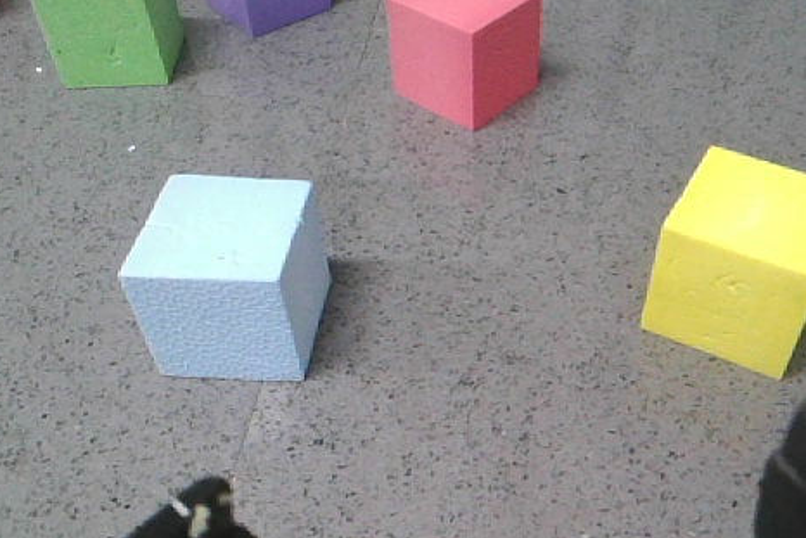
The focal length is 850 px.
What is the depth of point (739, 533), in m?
0.305
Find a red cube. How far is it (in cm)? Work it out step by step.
Pixel: (462, 23)
Opposite edges: (391, 41), (538, 48)
Apparent size = sqrt((538 - 391)^2 + (48 - 41)^2) = 147 px
True size ≈ 8.2 cm
Distance from the camera = focal length * true size / apparent size = 850 * 8.2 / 147 = 47.4 cm
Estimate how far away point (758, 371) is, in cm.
35.5
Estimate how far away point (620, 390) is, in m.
0.349
